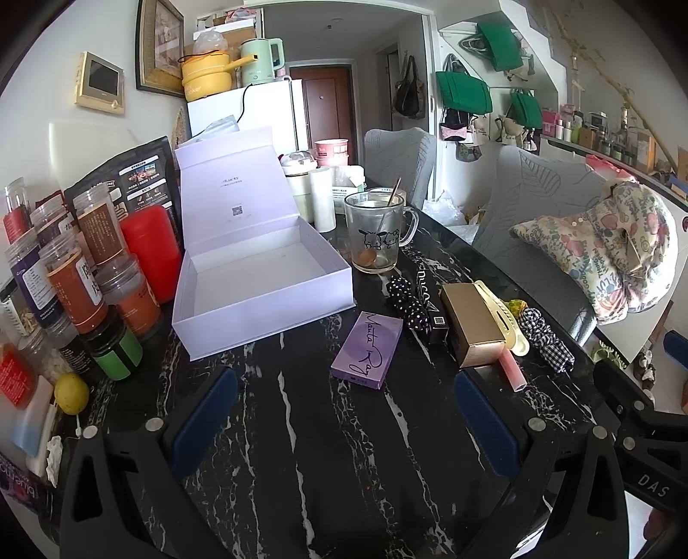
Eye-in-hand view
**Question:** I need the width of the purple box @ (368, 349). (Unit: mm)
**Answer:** about 52 millimetres

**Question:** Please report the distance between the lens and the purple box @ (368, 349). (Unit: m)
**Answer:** about 0.262 metres

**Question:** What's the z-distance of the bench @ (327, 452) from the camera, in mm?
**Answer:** about 192 millimetres

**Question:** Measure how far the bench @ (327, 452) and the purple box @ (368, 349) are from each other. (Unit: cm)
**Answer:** about 11.0 centimetres

